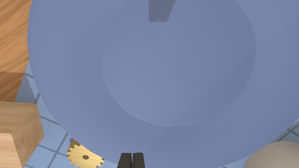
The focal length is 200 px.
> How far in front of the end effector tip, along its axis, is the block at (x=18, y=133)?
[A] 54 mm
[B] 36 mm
A
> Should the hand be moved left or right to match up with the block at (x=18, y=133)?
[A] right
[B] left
B
